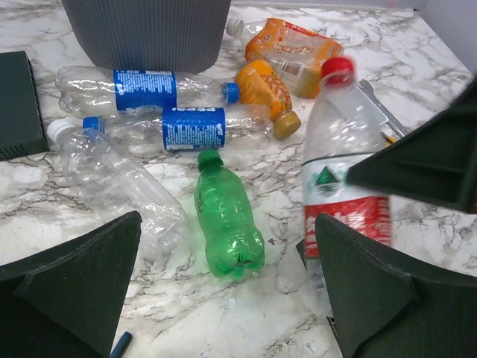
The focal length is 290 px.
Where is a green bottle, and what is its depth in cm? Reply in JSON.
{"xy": [234, 242], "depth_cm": 28.2}
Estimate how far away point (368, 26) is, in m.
0.662
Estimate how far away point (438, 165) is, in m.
0.189
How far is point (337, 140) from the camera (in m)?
0.242
